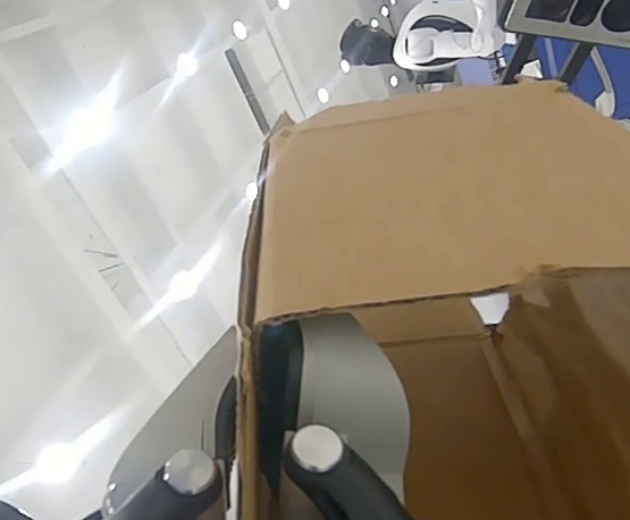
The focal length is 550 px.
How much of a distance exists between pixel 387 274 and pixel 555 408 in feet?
0.402

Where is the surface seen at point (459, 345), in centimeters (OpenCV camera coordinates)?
(5.5, 3.3, 21.6)

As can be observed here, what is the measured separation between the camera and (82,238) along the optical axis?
4.333 metres

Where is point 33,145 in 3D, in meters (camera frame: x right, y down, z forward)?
(-2.205, -0.933, 4.136)

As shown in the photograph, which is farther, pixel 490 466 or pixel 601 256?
pixel 490 466

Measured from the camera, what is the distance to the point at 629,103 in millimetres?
1205

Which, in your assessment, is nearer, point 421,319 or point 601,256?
point 601,256

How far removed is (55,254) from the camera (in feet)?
13.667

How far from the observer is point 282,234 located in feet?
0.353

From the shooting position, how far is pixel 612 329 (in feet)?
0.514

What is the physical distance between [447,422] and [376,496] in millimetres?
131

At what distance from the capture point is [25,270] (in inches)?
155.49

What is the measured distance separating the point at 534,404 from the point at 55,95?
4881 millimetres

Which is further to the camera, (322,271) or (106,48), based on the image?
(106,48)

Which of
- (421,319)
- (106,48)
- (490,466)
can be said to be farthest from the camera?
(106,48)

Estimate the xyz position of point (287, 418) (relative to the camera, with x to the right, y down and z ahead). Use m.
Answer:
(-0.004, 0.028, 0.096)

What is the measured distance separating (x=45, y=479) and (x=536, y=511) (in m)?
4.213

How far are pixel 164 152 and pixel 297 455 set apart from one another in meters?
5.366

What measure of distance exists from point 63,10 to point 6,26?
23.36 inches

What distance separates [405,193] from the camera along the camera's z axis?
11.4 cm

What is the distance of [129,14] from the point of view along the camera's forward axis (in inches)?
202.94

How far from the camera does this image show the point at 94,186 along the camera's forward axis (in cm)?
445.6

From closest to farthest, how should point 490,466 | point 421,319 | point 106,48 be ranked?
point 490,466 → point 421,319 → point 106,48
